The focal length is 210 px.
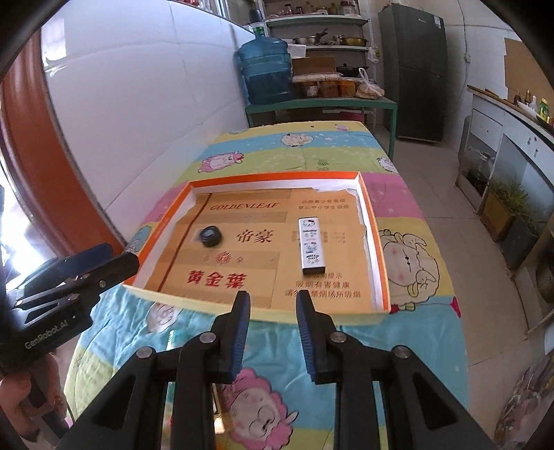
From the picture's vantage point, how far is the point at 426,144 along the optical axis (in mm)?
1616

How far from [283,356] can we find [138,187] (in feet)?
1.33

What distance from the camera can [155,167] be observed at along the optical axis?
40.5cm

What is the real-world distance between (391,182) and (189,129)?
540 millimetres

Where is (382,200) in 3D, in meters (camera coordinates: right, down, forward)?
(0.167, -0.064, 0.298)

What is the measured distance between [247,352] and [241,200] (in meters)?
0.24

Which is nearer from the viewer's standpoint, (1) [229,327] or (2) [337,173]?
(1) [229,327]

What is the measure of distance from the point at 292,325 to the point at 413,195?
50.58 inches

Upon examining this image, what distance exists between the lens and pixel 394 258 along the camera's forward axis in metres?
0.22

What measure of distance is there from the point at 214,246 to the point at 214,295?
0.08 metres

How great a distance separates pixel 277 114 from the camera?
164.7 cm

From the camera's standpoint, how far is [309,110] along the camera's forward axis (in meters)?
1.55

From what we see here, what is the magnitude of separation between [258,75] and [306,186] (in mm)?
966

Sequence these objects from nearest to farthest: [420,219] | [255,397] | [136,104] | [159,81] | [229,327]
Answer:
[229,327] → [255,397] → [420,219] → [136,104] → [159,81]

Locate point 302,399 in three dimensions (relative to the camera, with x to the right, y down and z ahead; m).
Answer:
(0.023, 0.133, 0.142)

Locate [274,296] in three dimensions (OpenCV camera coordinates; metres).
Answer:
(0.000, 0.057, 0.217)

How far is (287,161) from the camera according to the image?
0.42 m

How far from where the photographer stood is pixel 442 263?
7.98 inches

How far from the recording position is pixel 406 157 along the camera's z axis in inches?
56.42

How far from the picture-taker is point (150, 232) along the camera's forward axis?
334 millimetres

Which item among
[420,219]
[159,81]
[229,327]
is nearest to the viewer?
[229,327]

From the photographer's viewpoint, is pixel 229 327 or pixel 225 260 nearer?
pixel 229 327

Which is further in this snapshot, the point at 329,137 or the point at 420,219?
the point at 329,137
